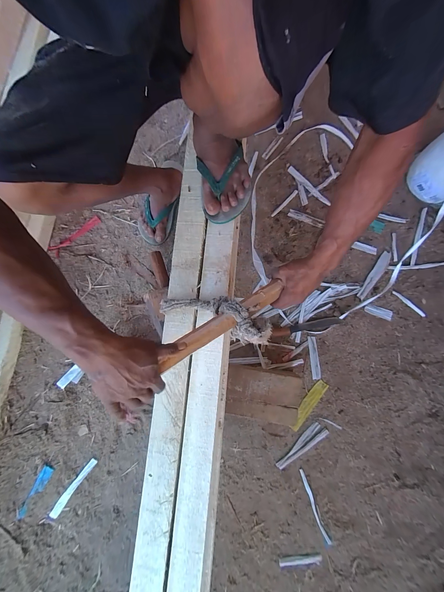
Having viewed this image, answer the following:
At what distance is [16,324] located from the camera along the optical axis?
2.286 ft

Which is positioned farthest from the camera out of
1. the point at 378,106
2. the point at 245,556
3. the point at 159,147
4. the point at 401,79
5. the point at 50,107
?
the point at 159,147

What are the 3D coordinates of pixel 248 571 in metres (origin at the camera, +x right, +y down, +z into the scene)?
(0.070, 0.733, 0.612)

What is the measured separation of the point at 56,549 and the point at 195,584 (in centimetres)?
50.1

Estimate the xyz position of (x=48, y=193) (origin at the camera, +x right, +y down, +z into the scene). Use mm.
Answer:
(-325, -192, 433)

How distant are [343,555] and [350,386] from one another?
0.430 meters

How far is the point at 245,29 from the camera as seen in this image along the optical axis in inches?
5.79

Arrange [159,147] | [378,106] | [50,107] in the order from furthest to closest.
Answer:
[159,147] > [50,107] > [378,106]

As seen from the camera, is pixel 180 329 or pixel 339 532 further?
pixel 339 532

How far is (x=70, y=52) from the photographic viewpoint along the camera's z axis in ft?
1.119

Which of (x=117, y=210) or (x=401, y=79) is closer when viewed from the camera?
(x=401, y=79)

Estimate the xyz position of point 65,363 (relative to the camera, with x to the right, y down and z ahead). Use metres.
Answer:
(-0.465, 0.200, 0.686)

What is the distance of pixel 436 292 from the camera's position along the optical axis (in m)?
0.718

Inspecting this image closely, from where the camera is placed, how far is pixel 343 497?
63.6cm

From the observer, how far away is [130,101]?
1.203 ft

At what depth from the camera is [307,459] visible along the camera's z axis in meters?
0.659

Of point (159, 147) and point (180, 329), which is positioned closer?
point (180, 329)

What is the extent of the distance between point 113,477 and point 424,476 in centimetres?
86.4

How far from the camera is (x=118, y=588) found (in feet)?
2.039

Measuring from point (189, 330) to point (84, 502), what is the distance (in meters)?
0.623

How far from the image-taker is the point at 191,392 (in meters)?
0.470

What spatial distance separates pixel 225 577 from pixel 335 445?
45.2cm

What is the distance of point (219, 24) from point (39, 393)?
0.888 metres
